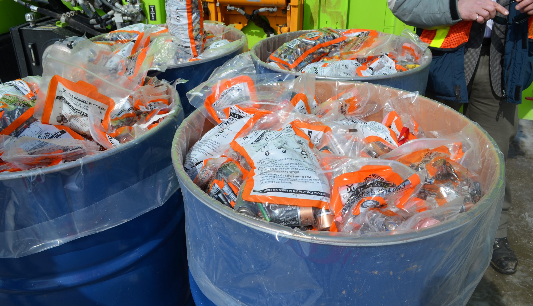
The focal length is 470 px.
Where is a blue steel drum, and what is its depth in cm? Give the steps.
Position in the image: (390, 79)
Edge pixels: (250, 49), (426, 79)
Span in the image = sqrt((426 - 250)^2 + (79 - 49)^2) = 179 px
True span: about 50.4 cm
Distance from the camera = focal length * true span / span in the image = 470 * 50.4 / 179 = 132.3 cm
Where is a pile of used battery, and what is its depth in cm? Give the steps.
Position in the image: (326, 154)
Edge pixels: (204, 130), (480, 188)
Span in the image = sqrt((480 - 204)^2 + (188 - 130)^2) = 282 px
True span: about 56.5 cm
Distance from the camera = focal length * true span / span in the image = 470 * 56.5 / 282 = 94.2 cm
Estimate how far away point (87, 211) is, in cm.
94.7
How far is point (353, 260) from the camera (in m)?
0.719
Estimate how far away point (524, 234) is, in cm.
175.6
